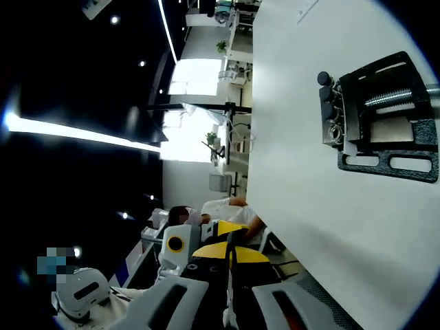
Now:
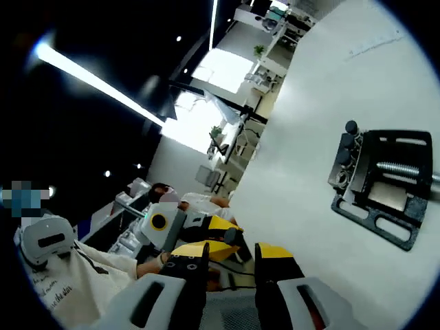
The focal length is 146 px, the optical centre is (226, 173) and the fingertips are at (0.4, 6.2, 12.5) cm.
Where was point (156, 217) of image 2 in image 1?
[171, 240]
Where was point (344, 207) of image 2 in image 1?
[350, 161]
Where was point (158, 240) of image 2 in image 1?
[181, 262]
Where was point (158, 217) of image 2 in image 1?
[173, 239]
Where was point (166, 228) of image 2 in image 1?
[184, 248]
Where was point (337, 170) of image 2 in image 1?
[327, 126]
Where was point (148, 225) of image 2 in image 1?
[167, 250]
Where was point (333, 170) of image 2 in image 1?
[323, 129]
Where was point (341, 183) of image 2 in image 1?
[335, 138]
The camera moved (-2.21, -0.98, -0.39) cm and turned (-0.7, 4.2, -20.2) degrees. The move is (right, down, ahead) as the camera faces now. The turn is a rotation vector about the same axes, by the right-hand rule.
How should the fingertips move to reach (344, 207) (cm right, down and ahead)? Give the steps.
In image 1: (350, 161)
Lens distortion: too large to triangulate
Depth by eye ≈ 16.0 cm
Right of the camera ≈ 17.4 cm
Down from the camera ≈ 5.0 cm
Offset = (right, down, depth) - fingertips = (17.4, 5.0, 16.0) - (0.4, 6.2, 12.5) = (17.0, -1.2, 3.5) cm
Between the fingers? no
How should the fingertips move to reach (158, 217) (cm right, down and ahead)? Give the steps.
In image 1: (173, 239)
Lens distortion: large, but it has little effect on this depth
Corrected for the turn = (173, 239) rotated by (0.7, -4.2, 20.2) degrees = (141, 214)
Disparity in x = 141 - 158 = -17 px
Pixels from centre = 141 - 226 = -85 px
Depth = (focal length * move right - pixels from centre * move ahead) / disparity = (146 * (-2.21) - (-85) * (-0.39)) / (-17) = (-322.66 - 33.15) / (-17) = -355.81 / (-17) = 20.9 cm
Right of the camera ≈ -10.9 cm
Down from the camera ≈ 7.1 cm
Offset = (right, down, depth) - fingertips = (-10.9, 7.1, 20.9) - (0.4, 6.2, 12.5) = (-11.3, 0.9, 8.4) cm
Between the fingers? no
